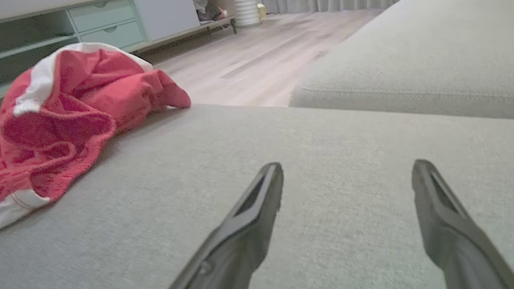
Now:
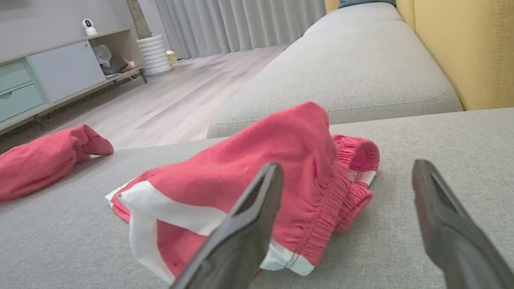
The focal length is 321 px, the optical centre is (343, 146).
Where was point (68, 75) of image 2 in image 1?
[167, 16]
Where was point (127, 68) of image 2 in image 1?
[220, 16]
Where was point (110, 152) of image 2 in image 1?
[186, 106]
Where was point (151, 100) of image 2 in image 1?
[237, 50]
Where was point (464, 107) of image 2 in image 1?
out of view
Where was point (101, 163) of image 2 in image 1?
[175, 117]
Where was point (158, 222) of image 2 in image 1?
hidden
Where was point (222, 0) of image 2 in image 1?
out of view
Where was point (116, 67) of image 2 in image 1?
[210, 14]
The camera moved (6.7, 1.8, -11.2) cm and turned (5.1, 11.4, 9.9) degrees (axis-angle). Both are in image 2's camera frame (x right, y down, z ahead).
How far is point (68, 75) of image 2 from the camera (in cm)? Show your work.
Match in image 1: (167, 16)
Lens distortion: too large to triangulate
Depth: about 221.7 cm
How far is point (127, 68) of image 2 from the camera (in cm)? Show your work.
Match in image 1: (220, 16)
Lens distortion: small
Without the rotation = (220, 16) rotated by (-5.1, -11.4, -9.9) degrees = (124, 66)
Parallax in x = 124 - 127 = -3 px, too small to triangulate
Depth: about 281.0 cm
